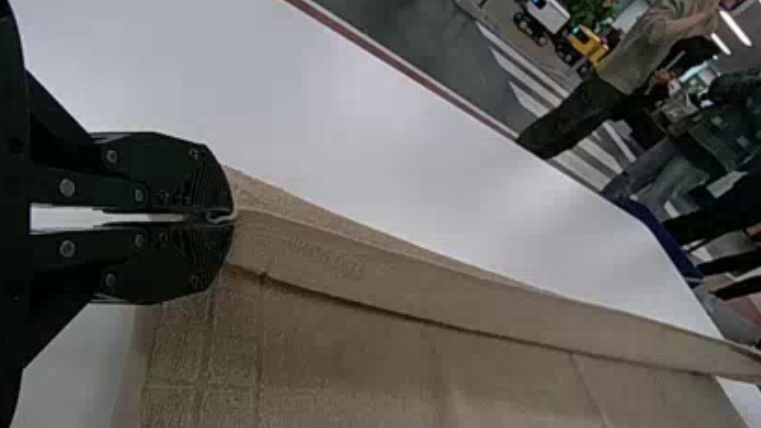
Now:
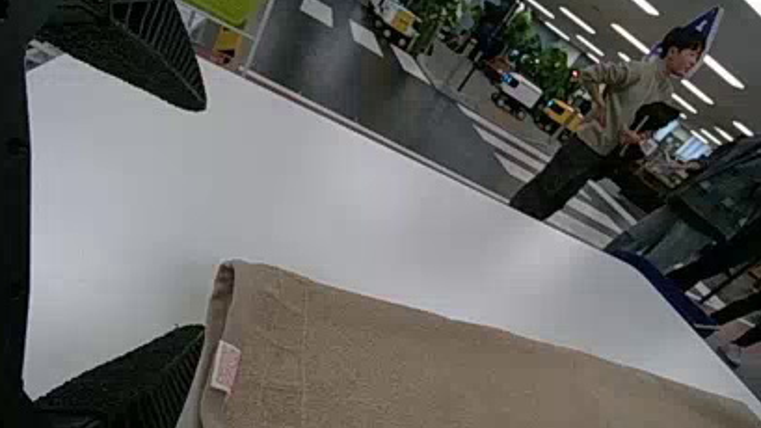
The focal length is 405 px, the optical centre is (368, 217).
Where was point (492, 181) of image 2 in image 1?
[501, 111]
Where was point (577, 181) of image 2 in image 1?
[592, 122]
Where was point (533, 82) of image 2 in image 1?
[561, 4]
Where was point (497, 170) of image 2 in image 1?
[509, 100]
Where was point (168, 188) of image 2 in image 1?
[122, 110]
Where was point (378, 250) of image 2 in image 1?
[379, 198]
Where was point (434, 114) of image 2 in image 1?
[449, 31]
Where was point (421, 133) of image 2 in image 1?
[434, 51]
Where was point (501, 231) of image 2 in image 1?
[515, 179]
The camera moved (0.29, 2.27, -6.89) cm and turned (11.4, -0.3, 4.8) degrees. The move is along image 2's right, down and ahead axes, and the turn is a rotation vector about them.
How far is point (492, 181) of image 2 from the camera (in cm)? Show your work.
Match in image 1: (501, 111)
Lens distortion: small
Without the rotation = (501, 111) rotated by (-11.4, 0.3, -4.8) degrees = (493, 183)
Parallax in y = 183 - 181 = 2 px, too small to triangulate
Estimated depth ≈ 412.8 cm
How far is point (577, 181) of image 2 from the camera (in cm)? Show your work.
Match in image 1: (592, 122)
Lens distortion: small
Without the rotation = (592, 122) rotated by (-11.4, 0.3, -4.8) degrees = (583, 186)
Parallax in x = 583 - 577 = 6 px, too small to triangulate
Estimated depth ≈ 286.9 cm
